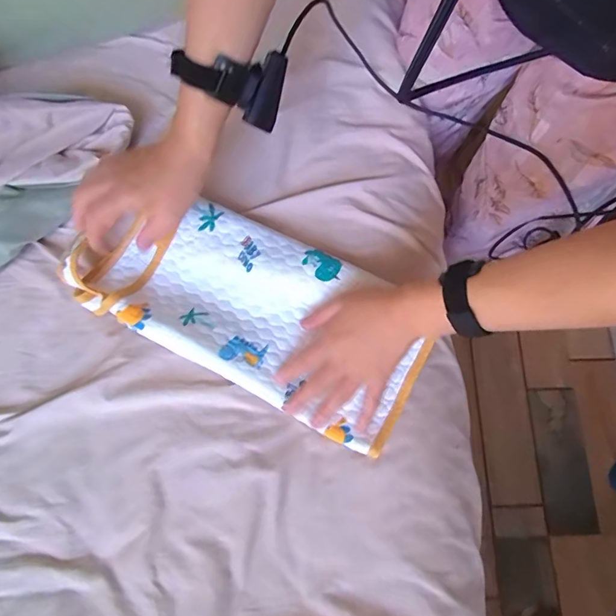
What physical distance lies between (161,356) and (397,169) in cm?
36.0

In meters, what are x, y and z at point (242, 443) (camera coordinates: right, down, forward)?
(-0.067, 0.140, 0.455)

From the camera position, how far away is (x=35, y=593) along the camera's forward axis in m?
0.42

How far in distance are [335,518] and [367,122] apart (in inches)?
18.62

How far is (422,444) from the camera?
18.33 inches

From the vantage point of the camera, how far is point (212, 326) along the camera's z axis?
471 millimetres

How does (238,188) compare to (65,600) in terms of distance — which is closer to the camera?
(65,600)

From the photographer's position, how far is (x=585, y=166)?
0.47 meters

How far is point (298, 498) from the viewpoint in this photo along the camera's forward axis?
0.44 m

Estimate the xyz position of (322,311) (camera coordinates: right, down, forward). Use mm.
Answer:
(15, 4, 452)

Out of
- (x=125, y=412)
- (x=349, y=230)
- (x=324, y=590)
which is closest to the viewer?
(x=324, y=590)

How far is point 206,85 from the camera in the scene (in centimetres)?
37.4

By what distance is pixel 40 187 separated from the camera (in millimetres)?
507

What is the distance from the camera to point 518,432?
102.1 cm

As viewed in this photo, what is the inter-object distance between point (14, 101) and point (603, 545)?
128.9 centimetres

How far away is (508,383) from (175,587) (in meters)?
0.87

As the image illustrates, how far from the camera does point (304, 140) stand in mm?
558

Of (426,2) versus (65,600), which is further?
(426,2)

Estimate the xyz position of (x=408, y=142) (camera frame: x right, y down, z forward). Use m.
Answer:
(0.130, -0.214, 0.562)

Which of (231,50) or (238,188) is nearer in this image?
(231,50)

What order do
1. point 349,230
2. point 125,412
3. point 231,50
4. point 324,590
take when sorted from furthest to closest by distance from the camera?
1. point 349,230
2. point 125,412
3. point 324,590
4. point 231,50

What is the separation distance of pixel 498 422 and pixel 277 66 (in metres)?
0.93

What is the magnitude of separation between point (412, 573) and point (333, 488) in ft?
0.34
